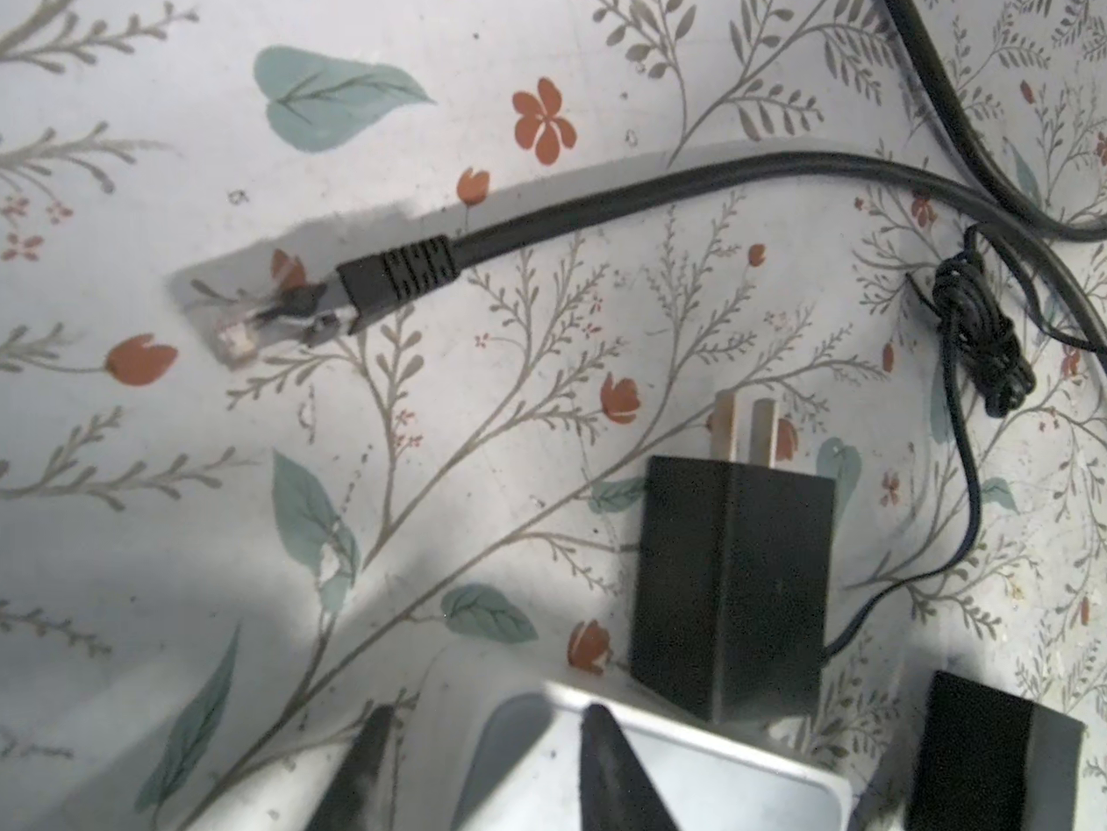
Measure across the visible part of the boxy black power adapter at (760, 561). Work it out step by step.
True size ≈ 4.1 cm
Endpoints: (640, 551), (829, 567)
Size in the image = √((829 - 640)² + (567 - 551)²) = 190 px
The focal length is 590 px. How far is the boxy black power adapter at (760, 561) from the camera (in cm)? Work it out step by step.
Depth = focal length · true size / size in the image = 590 · 4.1 / 190 = 12.7 cm
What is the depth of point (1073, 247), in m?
0.23
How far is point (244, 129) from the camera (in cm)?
10.4
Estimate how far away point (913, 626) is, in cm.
18.6
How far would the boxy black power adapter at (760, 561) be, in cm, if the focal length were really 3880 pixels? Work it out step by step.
Depth = focal length · true size / size in the image = 3880 · 4.1 / 190 = 83.7 cm
